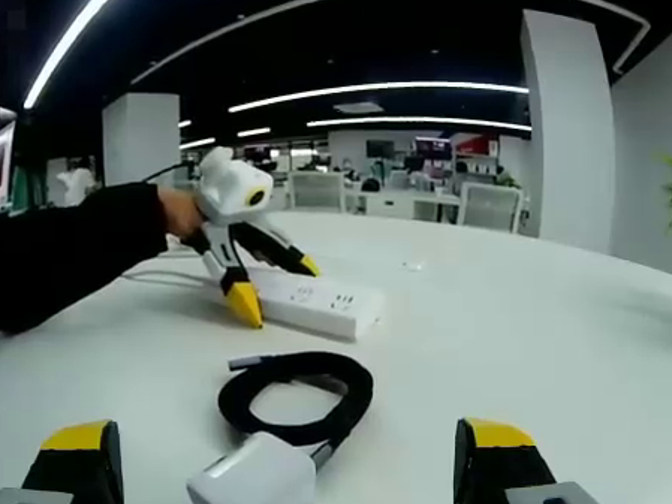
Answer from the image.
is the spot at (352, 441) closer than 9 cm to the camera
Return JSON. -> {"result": false}
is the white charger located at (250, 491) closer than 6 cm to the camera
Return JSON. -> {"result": false}
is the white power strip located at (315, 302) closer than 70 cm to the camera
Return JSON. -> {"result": true}
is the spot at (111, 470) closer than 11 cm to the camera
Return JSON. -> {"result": true}
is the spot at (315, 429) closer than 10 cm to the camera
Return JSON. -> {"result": false}
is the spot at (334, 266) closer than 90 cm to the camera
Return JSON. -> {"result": true}
